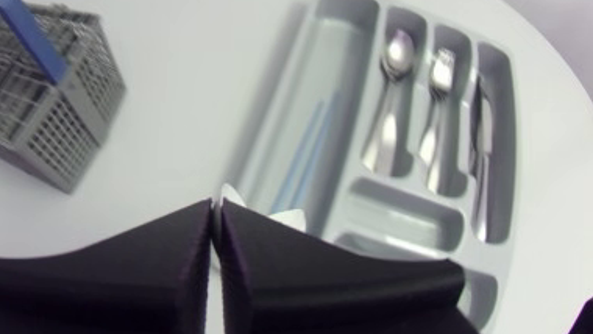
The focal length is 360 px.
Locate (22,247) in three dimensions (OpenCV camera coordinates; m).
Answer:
(-0.275, 0.097, 0.282)

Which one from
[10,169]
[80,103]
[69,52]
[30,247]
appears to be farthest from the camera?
[10,169]

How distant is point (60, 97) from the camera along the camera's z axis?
0.237 m

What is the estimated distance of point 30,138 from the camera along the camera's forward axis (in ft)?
0.711

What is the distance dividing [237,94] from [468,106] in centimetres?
28.0

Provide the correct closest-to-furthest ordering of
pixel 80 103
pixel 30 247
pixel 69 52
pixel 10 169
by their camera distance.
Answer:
pixel 69 52
pixel 80 103
pixel 30 247
pixel 10 169

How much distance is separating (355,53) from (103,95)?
303mm

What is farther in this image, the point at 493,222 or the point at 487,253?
the point at 493,222

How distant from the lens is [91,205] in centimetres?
31.5

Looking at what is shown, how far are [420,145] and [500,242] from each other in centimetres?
14.0

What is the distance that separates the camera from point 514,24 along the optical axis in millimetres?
525

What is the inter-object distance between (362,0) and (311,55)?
9.9cm

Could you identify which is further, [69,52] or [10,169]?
[10,169]

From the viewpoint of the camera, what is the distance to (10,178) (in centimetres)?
30.6

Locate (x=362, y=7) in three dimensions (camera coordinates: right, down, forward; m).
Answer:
(0.092, -0.199, 0.417)

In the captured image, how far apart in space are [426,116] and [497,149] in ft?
0.332

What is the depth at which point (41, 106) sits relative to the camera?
8.56 inches

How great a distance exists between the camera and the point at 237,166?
1.166 feet

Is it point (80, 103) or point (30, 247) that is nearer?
point (80, 103)

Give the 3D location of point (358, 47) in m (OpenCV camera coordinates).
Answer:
(0.084, -0.150, 0.437)

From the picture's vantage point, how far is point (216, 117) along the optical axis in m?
0.374

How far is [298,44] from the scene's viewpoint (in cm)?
35.8

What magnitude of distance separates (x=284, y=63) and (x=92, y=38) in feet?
0.744
